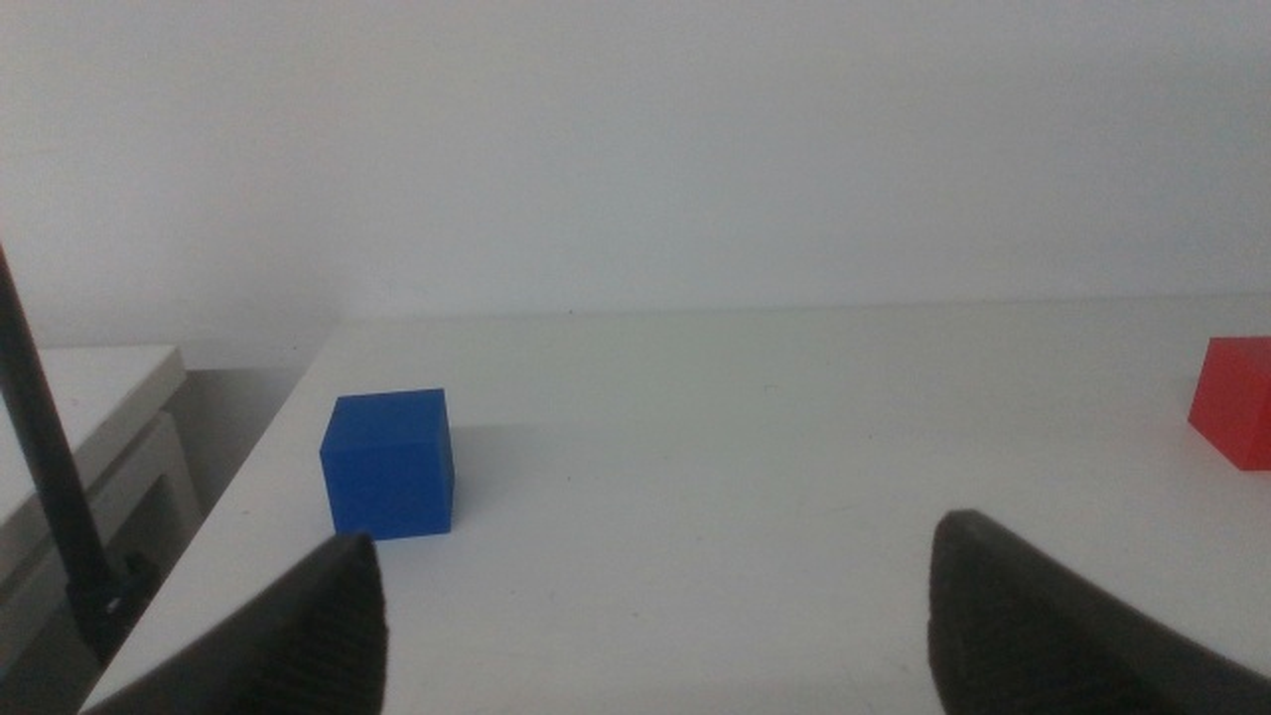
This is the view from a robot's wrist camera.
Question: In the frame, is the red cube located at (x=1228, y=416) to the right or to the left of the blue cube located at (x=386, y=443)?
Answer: right

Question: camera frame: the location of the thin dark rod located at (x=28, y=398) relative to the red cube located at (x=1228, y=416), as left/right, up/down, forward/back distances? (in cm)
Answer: left: 57.2, up: 1.1, back: 5.6

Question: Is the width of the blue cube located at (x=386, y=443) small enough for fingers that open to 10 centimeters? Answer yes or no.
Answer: yes

